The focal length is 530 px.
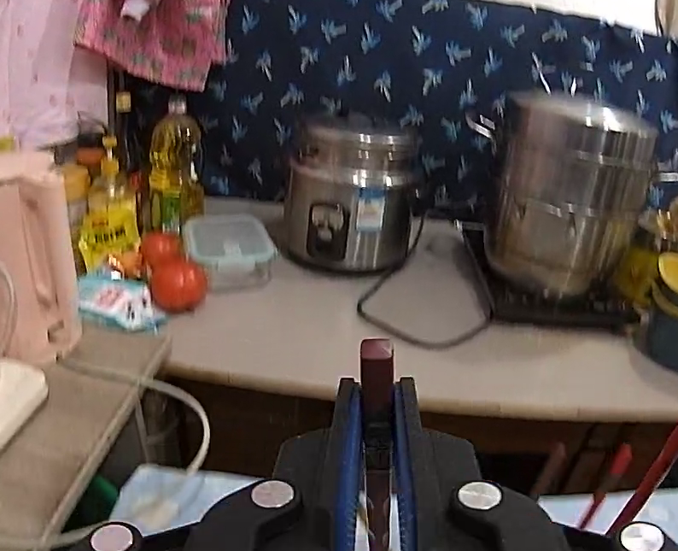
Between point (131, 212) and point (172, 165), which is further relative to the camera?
point (172, 165)

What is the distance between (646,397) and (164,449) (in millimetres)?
803

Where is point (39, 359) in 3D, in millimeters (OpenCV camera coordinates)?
(-374, 106, 573)

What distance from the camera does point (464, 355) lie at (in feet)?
2.47

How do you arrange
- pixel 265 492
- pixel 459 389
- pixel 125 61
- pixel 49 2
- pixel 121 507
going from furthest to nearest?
pixel 125 61, pixel 49 2, pixel 459 389, pixel 121 507, pixel 265 492

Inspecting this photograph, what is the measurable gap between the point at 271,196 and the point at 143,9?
547 mm

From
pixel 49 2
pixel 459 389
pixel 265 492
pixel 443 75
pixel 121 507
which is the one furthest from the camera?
pixel 443 75

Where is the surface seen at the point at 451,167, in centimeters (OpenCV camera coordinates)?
(25.1, -24.3, 114.3)

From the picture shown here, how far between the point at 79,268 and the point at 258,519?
846 mm

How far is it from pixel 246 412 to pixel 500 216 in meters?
0.53

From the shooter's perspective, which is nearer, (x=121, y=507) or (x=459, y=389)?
(x=121, y=507)

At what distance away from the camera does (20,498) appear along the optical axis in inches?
15.79

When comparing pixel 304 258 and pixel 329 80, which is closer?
pixel 304 258

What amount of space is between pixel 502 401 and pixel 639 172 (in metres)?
0.42

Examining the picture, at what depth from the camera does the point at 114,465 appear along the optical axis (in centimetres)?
72.3

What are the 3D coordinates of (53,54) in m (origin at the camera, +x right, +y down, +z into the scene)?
(-0.557, -0.414, 0.837)

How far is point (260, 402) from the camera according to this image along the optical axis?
2.699 ft

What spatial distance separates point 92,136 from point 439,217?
79.9cm

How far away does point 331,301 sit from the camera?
864 mm

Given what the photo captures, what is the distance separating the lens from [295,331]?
2.537 feet

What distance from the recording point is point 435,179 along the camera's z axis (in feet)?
3.82

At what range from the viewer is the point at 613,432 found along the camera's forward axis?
82.5 cm

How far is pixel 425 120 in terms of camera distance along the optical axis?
108.3cm
